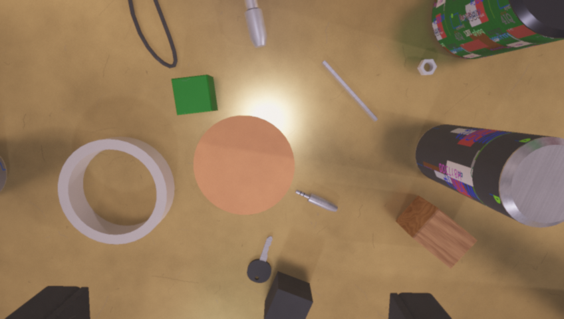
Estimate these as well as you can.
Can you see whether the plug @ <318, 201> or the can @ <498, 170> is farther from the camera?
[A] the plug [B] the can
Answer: A
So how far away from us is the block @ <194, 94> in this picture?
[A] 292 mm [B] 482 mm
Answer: A
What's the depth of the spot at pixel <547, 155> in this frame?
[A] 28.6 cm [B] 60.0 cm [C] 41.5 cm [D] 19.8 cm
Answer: D
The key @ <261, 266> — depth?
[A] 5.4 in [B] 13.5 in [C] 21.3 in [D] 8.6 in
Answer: B
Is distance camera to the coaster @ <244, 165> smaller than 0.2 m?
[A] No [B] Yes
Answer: A
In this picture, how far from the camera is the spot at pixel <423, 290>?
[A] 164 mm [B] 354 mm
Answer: B
